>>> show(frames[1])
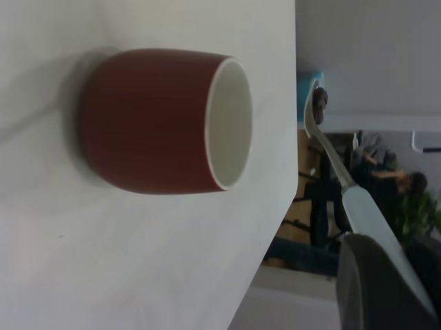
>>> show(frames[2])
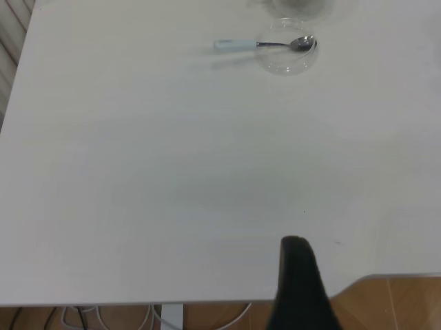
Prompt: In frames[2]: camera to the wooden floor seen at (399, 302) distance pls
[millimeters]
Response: Approx. 1177 millimetres.

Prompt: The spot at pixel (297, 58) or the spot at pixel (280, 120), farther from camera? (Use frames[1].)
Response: The spot at pixel (297, 58).

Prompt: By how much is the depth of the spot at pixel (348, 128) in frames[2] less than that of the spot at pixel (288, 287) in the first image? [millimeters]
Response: 1507 millimetres.

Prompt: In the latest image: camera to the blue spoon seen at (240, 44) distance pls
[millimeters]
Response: Approx. 586 millimetres.

